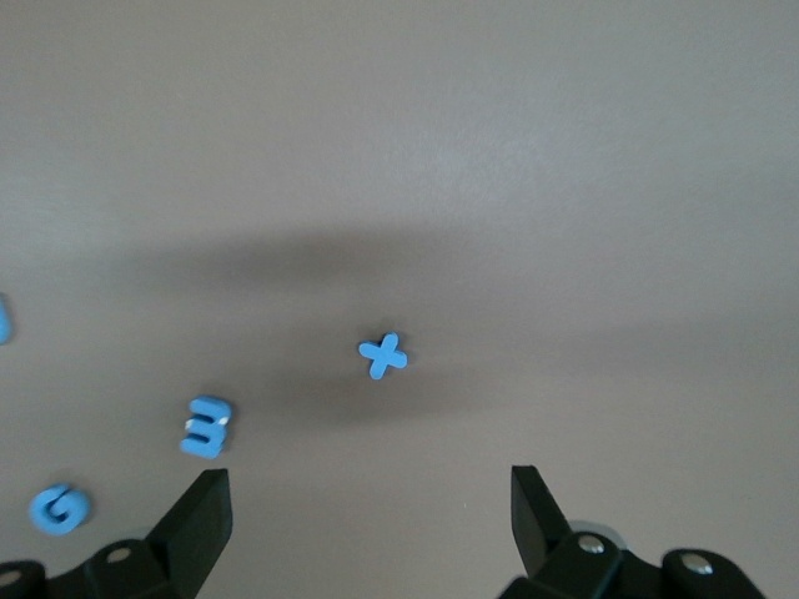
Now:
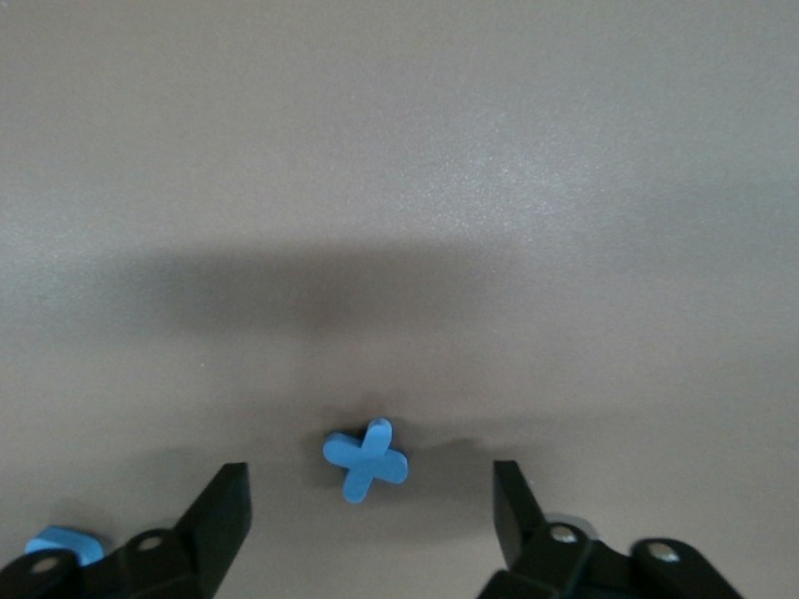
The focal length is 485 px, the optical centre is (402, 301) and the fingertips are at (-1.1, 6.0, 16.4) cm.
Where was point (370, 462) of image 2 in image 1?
[385, 355]
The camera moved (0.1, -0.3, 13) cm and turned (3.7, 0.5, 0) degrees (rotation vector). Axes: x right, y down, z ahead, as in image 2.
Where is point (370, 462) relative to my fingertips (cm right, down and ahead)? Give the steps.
Match in image 1: (385, 355)
Lens distortion: small
Without the rotation = (385, 355) rotated by (-3.7, -0.5, 0) degrees = (381, 387)
Parallax in y = 387 - 462 = -75 px
Pixels from centre = 387 - 301 = 86 px
Depth = (focal length * move down - pixels from centre * move ahead) / parallax = (485 * (-0.3) - 86 * 13) / (-75) = (-145.5 - 1118) / (-75) = -1263.5 / (-75) = 16.8 cm
Right of the camera = (x - centre x) * depth / focal length = (370 - 402) * 16.8 / 485 = -1.1 cm
Down from the camera = (y - centre y) * depth / focal length = (462 - 301) * 16.8 / 485 = 5.6 cm
From the fingertips = (right, down, depth) - fingertips = (-1.1, 5.6, 16.8) - (-1.1, 6.0, 16.4) = (0.0, -0.4, 0.4) cm
Is that point where the fingertips would close? maybe
